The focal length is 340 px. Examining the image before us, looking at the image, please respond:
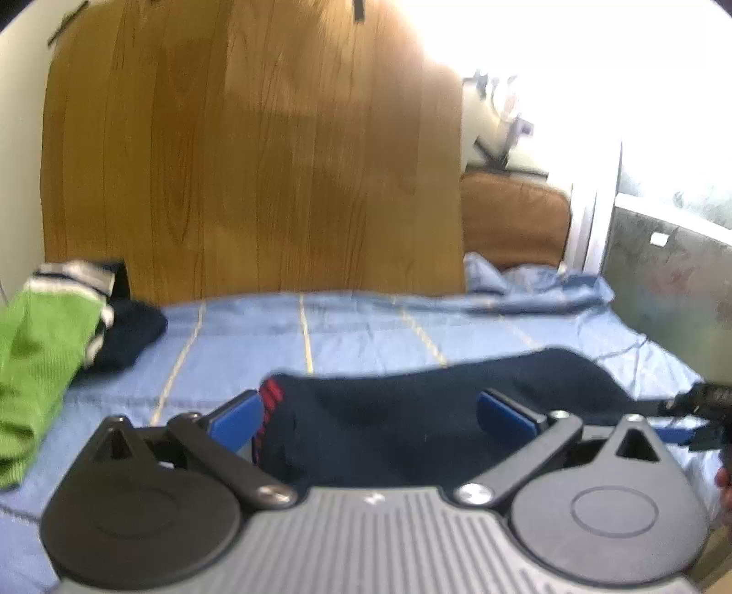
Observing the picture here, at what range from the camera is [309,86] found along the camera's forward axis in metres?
0.461

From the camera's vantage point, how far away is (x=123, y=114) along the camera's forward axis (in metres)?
0.377

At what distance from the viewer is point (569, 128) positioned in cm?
62.7

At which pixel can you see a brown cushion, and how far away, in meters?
(513, 215), 0.657 meters

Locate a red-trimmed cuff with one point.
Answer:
(272, 397)

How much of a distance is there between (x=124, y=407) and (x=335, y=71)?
1.812 ft

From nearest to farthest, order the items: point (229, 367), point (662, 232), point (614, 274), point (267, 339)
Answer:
point (229, 367)
point (267, 339)
point (662, 232)
point (614, 274)

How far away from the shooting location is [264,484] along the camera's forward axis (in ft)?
0.203

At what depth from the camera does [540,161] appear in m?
0.652

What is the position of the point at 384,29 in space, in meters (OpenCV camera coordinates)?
(0.017, -0.484, 0.450)

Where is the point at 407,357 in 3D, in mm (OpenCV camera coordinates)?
(38, 56, 406)

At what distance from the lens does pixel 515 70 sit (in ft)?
1.725

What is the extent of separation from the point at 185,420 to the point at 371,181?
53.0 centimetres

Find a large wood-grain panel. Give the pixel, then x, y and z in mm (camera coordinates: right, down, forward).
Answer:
(256, 151), at (-185, -248, 478)

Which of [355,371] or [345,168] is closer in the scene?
[355,371]

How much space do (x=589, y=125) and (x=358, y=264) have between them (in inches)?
25.69

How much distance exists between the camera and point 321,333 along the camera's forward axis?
44.7 cm

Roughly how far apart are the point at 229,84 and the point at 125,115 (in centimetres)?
18.4

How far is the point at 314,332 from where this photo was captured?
0.446m
